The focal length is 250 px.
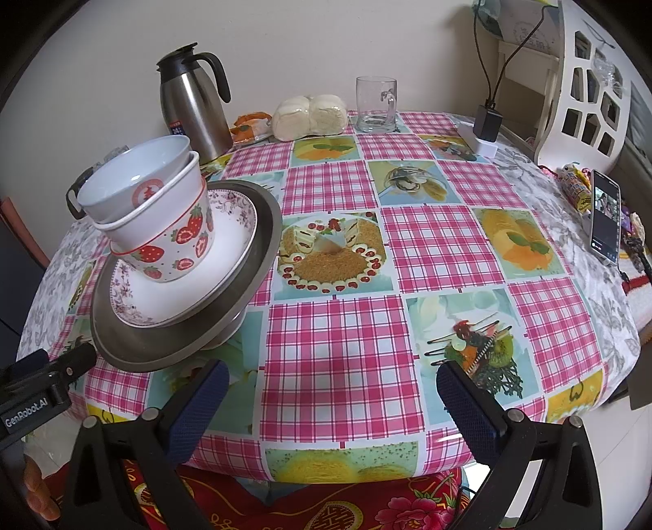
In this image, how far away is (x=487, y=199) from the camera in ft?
0.970

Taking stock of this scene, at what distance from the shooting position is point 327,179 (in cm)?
33.9

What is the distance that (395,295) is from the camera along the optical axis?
8.93 inches

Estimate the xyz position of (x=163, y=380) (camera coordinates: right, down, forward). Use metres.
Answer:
(-0.158, 0.088, 0.188)

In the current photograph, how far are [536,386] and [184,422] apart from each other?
0.845 ft

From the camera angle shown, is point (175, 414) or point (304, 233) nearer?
point (175, 414)

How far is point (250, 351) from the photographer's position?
0.207 meters

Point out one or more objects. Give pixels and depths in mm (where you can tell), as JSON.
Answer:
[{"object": "flowered plate", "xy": [227, 245], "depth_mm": 233}, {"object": "metal tray", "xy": [138, 351], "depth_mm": 160}, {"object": "blue-grey bowl", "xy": [126, 179]}, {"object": "clear glass mug", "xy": [375, 104]}, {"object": "strawberry bowl", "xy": [175, 249], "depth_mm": 178}, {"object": "white bowl", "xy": [162, 204], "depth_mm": 147}]

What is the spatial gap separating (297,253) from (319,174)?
0.524 feet

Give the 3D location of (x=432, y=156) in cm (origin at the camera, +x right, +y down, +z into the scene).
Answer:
(17.4, -22.4, 36.2)

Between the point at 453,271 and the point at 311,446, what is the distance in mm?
208

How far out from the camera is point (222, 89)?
1.068 ft

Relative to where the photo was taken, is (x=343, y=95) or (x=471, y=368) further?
(x=343, y=95)

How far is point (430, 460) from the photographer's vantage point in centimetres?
14.6

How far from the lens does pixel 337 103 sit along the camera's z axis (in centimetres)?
39.3

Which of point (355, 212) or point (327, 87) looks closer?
point (355, 212)

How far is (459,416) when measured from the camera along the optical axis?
8.0 cm

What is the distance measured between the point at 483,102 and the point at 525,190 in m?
0.439
